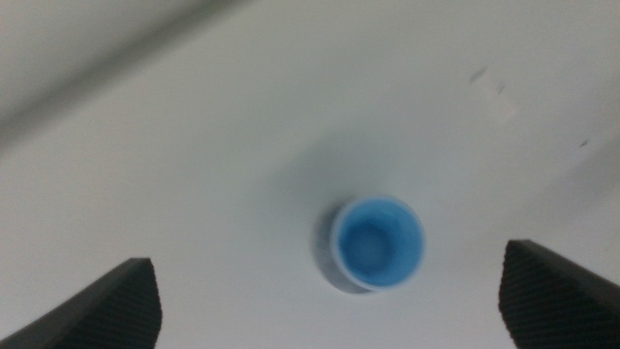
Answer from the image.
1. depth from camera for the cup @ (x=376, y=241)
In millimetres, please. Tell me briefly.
The depth is 400 millimetres.
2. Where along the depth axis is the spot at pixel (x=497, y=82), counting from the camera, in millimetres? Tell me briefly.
468 millimetres.
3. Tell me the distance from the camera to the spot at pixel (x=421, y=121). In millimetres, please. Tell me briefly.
Roughly 459 millimetres from the viewpoint.
